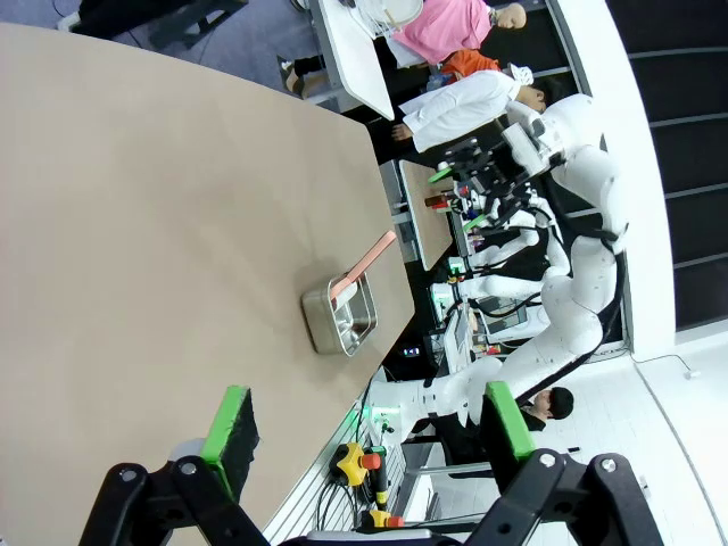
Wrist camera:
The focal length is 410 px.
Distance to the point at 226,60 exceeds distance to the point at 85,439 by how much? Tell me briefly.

Around 189 centimetres, I think.

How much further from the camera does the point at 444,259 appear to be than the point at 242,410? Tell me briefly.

Around 274 centimetres, I think.

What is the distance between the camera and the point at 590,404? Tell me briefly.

About 353 centimetres.

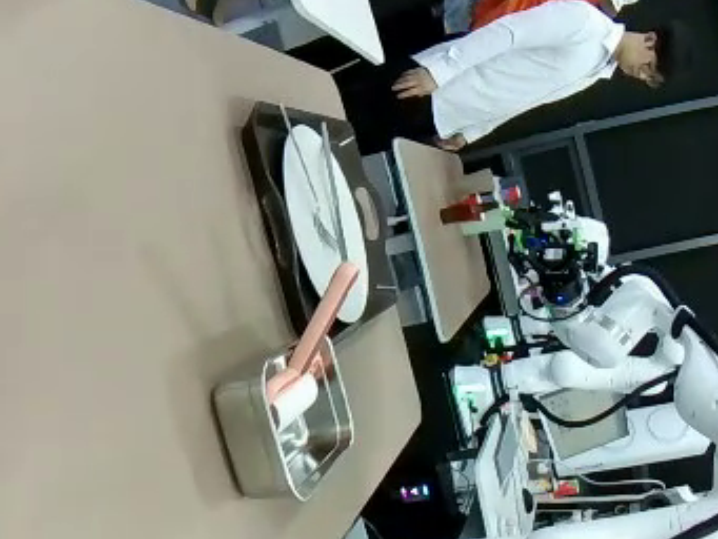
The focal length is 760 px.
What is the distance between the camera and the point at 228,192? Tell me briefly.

About 76 centimetres.

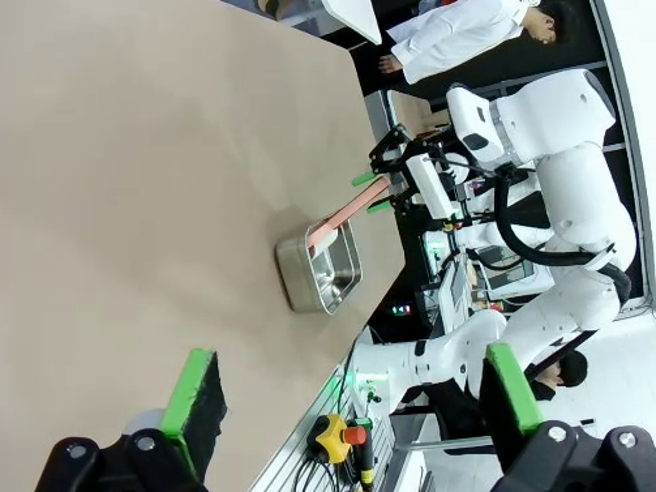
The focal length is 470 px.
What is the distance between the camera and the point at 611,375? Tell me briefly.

About 338 centimetres.

